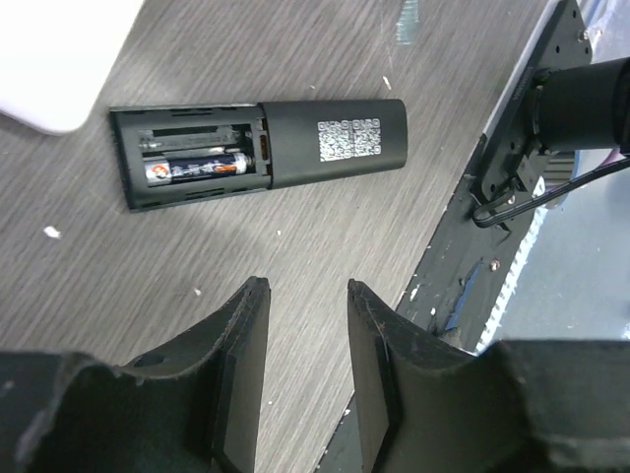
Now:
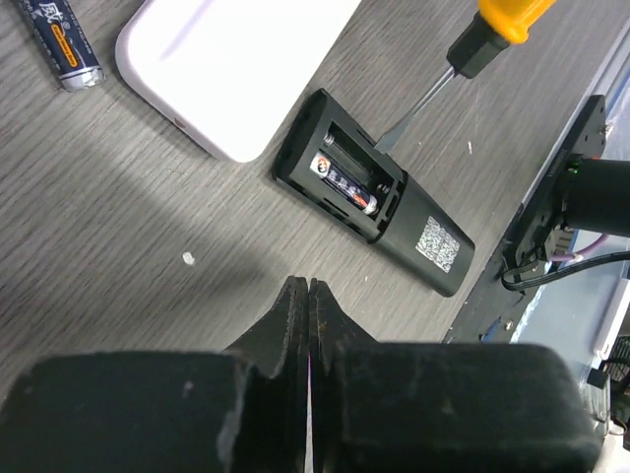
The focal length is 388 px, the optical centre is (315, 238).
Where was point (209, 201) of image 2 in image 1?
[59, 177]
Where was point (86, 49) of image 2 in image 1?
out of view
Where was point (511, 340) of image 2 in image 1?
[506, 282]
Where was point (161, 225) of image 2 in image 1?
[11, 204]
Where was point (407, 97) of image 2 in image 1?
[281, 42]
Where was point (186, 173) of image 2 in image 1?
[25, 154]
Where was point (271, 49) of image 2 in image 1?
[55, 17]
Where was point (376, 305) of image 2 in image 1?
[301, 259]
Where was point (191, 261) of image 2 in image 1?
[55, 235]
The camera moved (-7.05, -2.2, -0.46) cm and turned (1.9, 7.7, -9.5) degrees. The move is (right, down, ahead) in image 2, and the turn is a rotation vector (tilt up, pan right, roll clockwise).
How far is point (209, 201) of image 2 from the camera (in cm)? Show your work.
Match in image 1: (59, 177)
Lens distortion: small
Without the rotation = (59, 177) rotated by (-1.9, -7.7, 9.5) degrees = (-7, 134)
Disparity in x = -7 - 209 = -216 px
Pixels from centre = -7 - 315 = -322 px
Depth = (focal length * move right - pixels from centre * move ahead) / disparity = (388 * (-7.05) - (-322) * (-0.46)) / (-216) = (-2735.4 - 148.12) / (-216) = -2883.52 / (-216) = 13.3 cm
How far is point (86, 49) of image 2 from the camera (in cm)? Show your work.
Match in image 1: out of view, so can't triangulate
Depth: about 9.2 cm
